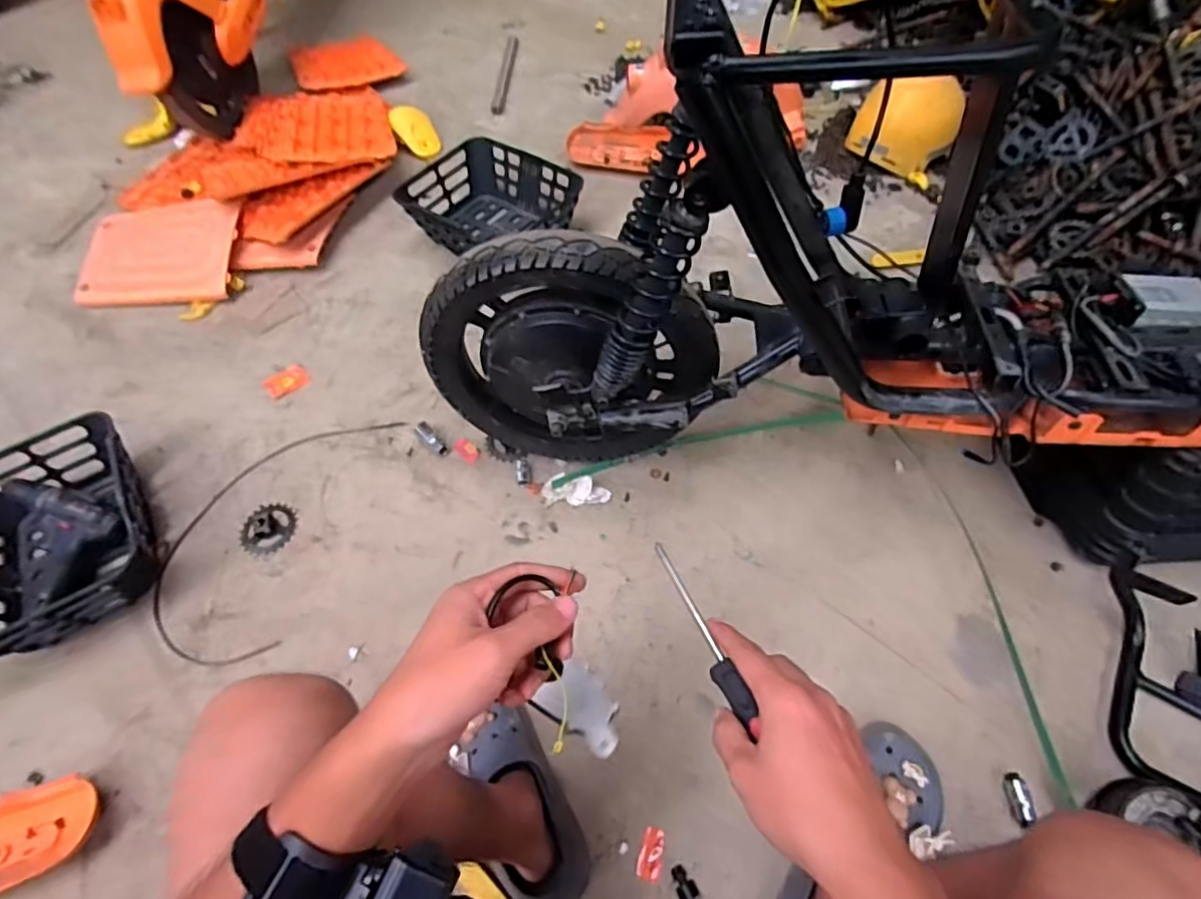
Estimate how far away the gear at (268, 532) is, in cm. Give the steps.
Edges: (241, 529), (295, 529)
Actual size ≈ 8.4 cm
Size in the image = 295 - 241 = 54 px
Focal length ≈ 610 px
Distance from the camera = focal length * actual size / size in the image = 610 * 8.4 / 54 = 94.9 cm
